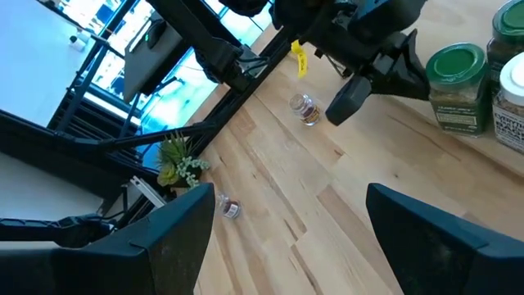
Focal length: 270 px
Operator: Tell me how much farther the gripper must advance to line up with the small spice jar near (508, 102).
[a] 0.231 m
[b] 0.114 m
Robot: [b]
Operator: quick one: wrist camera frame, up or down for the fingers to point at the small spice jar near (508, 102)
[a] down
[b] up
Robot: [b]
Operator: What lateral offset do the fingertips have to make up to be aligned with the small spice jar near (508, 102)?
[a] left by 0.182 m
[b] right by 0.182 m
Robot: [b]
